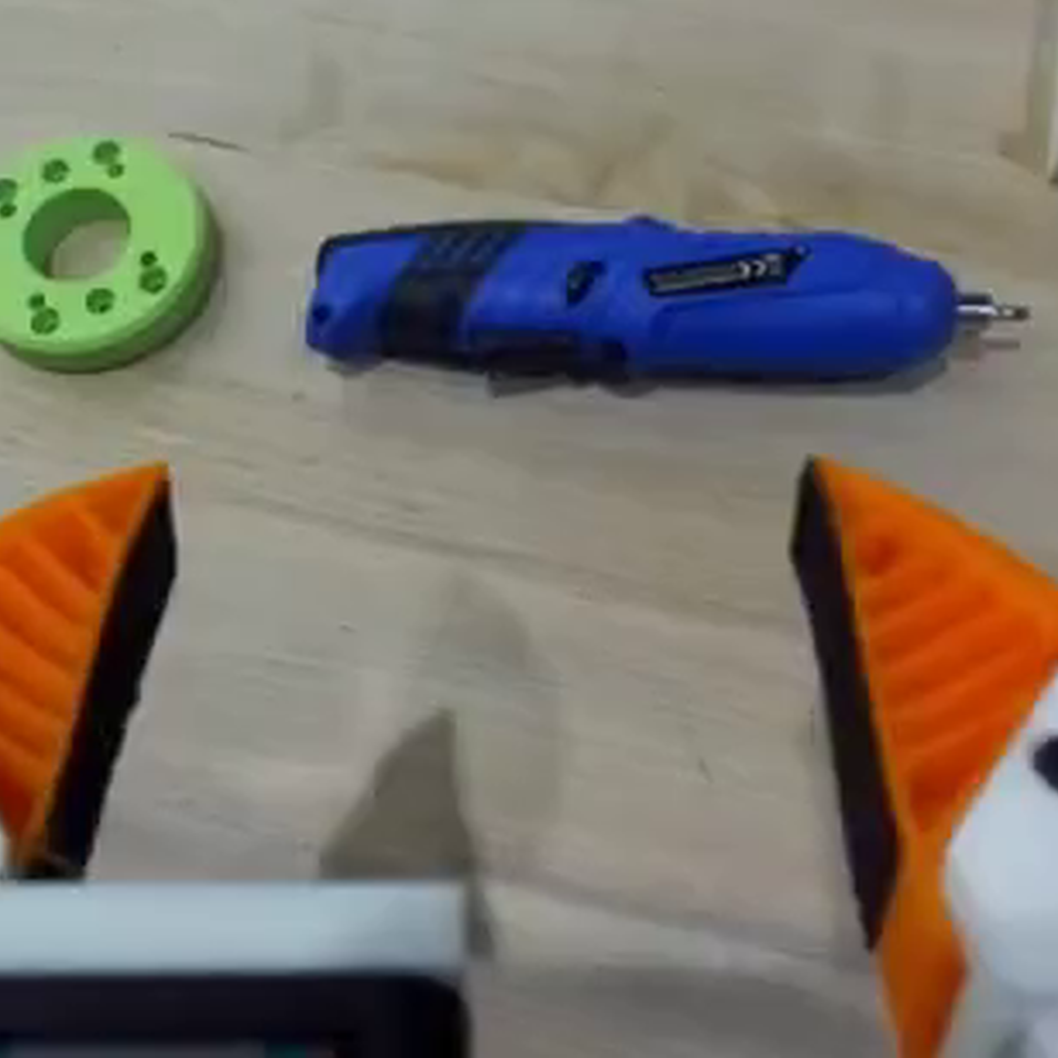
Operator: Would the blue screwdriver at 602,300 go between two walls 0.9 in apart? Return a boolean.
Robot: false
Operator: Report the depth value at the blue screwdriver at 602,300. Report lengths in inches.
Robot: 15.3
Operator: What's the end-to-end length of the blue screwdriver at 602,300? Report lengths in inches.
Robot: 8.9
